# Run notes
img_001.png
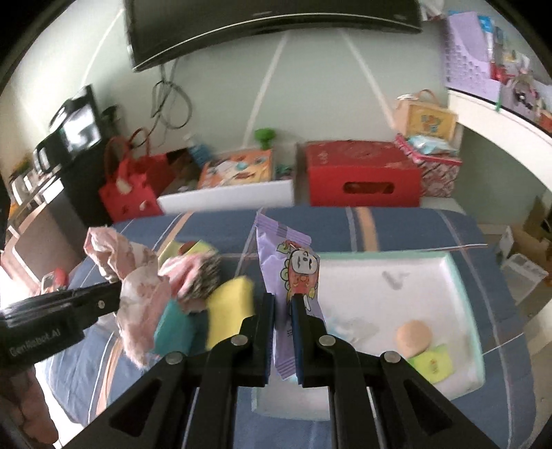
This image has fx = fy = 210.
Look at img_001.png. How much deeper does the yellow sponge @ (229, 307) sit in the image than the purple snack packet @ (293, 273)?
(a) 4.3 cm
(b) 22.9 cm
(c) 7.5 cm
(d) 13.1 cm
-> (d) 13.1 cm
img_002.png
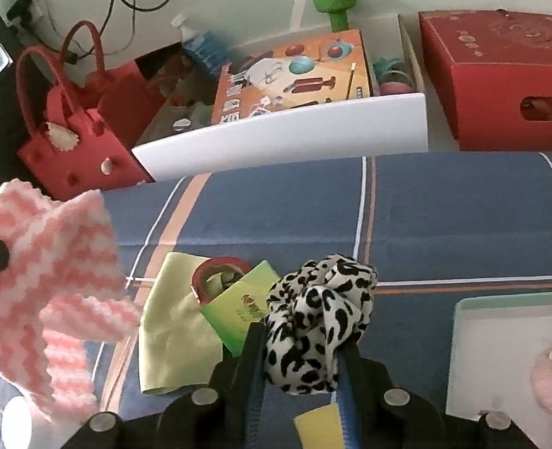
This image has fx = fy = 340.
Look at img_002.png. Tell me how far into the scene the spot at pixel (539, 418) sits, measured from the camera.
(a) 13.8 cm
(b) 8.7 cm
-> (a) 13.8 cm
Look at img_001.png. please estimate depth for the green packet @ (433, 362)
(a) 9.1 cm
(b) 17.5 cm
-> (b) 17.5 cm
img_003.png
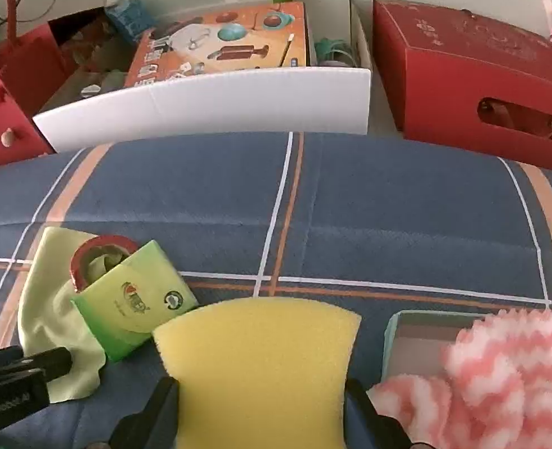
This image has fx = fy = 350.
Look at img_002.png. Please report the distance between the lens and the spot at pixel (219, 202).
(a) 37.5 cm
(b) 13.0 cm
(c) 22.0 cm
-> (a) 37.5 cm
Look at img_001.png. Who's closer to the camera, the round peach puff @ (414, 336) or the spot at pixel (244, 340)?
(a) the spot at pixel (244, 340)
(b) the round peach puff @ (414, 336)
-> (a) the spot at pixel (244, 340)
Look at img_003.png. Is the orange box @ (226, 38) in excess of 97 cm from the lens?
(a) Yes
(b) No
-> (b) No
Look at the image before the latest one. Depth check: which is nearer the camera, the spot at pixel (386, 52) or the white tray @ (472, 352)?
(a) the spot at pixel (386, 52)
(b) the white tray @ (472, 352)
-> (b) the white tray @ (472, 352)
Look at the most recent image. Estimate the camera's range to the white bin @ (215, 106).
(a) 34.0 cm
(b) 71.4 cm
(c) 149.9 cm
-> (a) 34.0 cm
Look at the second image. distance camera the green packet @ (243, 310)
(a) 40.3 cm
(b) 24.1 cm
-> (b) 24.1 cm
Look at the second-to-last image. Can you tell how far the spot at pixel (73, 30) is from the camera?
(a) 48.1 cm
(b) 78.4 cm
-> (a) 48.1 cm
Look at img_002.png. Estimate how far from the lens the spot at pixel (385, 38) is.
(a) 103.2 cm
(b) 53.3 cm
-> (b) 53.3 cm
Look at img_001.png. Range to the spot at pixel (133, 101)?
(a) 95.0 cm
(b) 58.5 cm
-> (b) 58.5 cm
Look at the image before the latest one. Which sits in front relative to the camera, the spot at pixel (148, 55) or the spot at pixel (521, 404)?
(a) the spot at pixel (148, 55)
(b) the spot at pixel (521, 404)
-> (b) the spot at pixel (521, 404)
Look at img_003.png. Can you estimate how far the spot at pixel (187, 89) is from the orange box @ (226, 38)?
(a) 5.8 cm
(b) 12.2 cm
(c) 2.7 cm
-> (b) 12.2 cm
